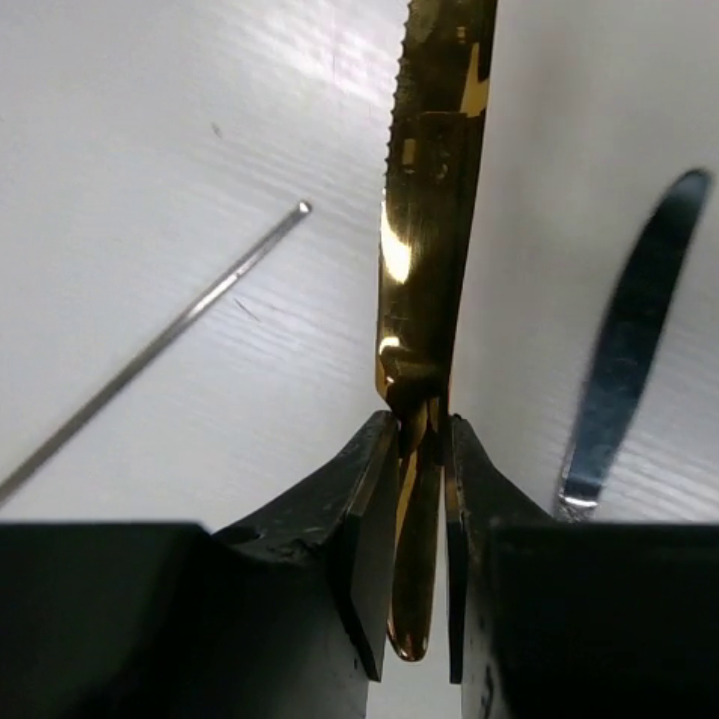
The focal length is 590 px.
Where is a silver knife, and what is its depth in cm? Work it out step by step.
Location: (633, 335)
Edges: (571, 512), (683, 175)
Size in pixels = √((683 - 571)² + (512 - 175)²) = 355 px
True size ≈ 12.2 cm
Distance = focal length · true size / size in pixels = 590 · 12.2 / 355 = 20.3 cm
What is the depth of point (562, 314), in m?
0.190
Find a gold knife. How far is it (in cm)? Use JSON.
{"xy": [430, 222], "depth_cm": 12.0}
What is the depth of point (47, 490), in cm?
23.8
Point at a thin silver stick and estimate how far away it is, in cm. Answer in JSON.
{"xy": [143, 357], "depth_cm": 20.9}
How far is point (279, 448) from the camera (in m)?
0.220
